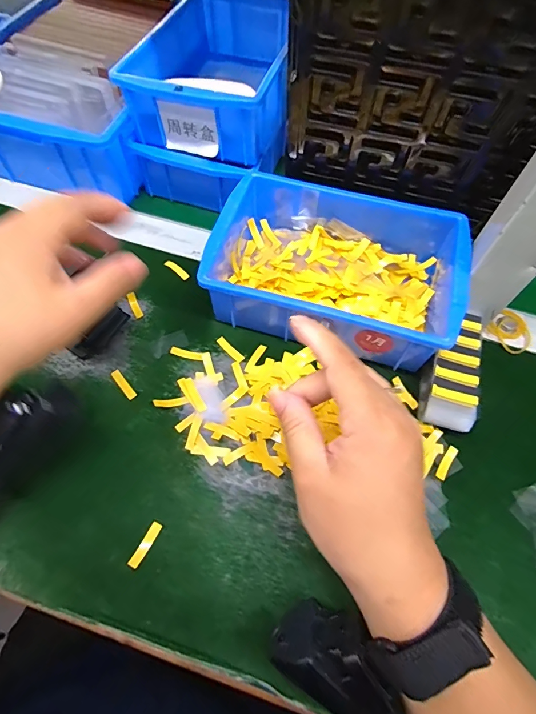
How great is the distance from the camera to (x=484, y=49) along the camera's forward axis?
0.782 ft

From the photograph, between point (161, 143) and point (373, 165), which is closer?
point (373, 165)

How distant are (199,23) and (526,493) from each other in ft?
1.782

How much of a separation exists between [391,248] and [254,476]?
0.246m

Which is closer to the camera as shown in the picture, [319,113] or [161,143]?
[319,113]

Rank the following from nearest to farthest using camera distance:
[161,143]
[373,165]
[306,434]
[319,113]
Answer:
[306,434]
[319,113]
[373,165]
[161,143]

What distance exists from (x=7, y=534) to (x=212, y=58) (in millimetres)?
507

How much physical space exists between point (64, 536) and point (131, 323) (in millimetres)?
173

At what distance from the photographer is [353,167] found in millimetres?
342

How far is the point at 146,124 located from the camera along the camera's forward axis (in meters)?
0.364

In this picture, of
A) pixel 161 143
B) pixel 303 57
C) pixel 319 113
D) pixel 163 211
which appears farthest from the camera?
pixel 163 211

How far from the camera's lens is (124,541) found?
27.0 centimetres

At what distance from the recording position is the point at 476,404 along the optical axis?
0.947 ft

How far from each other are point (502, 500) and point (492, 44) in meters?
0.293

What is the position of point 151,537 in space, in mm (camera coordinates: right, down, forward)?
(-79, 122, 271)

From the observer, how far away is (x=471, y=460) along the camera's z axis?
0.303 meters

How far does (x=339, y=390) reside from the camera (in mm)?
189

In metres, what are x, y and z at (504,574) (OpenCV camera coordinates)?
(0.158, 0.146, 0.269)

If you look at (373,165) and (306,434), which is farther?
(373,165)

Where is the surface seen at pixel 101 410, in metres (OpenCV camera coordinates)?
(-0.131, 0.042, 0.317)

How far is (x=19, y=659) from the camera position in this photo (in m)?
0.412

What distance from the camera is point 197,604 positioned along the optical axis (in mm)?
255

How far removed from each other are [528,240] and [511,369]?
0.121 metres
